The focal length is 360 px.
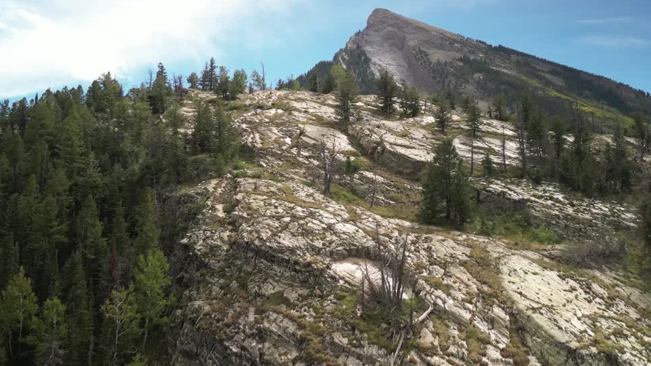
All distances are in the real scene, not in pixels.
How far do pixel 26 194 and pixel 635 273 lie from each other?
84.4 meters

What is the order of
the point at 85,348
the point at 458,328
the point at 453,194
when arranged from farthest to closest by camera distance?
the point at 453,194 → the point at 85,348 → the point at 458,328

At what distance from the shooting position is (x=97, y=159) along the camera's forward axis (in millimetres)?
67824

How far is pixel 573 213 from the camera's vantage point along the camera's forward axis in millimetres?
55763

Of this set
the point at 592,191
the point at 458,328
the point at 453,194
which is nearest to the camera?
the point at 458,328

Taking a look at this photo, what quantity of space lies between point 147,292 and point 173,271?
547cm

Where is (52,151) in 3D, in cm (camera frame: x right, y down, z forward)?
(-5473, -621, 6901)

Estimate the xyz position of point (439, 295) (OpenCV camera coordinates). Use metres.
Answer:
(10.69, 10.73, 35.09)

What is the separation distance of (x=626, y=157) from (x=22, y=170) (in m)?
107

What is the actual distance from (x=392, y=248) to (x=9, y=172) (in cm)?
6839

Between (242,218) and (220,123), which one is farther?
(220,123)

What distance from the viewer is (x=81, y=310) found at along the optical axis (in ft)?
133

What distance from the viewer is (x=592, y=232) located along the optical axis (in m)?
52.5

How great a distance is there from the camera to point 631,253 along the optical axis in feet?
153

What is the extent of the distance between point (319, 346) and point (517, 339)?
16911mm

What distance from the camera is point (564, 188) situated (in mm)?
63333

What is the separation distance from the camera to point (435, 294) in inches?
1387

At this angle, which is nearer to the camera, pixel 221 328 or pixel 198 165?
pixel 221 328

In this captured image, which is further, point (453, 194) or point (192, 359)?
point (453, 194)

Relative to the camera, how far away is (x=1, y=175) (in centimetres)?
5995

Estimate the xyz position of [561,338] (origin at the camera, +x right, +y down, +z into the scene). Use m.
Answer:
(19.68, 13.08, 31.85)

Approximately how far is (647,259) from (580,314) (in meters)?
19.0

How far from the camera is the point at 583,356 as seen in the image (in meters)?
30.5
